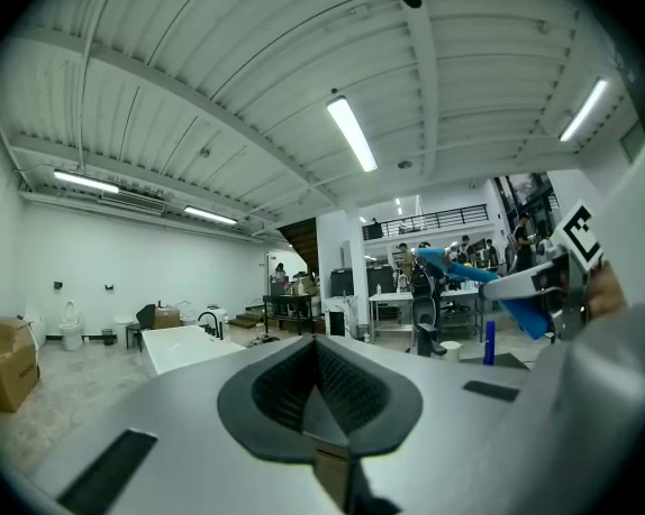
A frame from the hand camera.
Q1. Can you see whether the point at 360,232 or the point at 217,113 is farther from the camera?
A1. The point at 360,232

Q2. Does the point at 381,287 fall at a range of less than 6 m from the camera?
A2. Yep

Q3. Tell me which of the point at 199,171 and the point at 350,275 is more distant from the lens.
A3. The point at 350,275

Q4. Out of the point at 307,181 and the point at 300,153, which one is the farther away?
A4. The point at 307,181

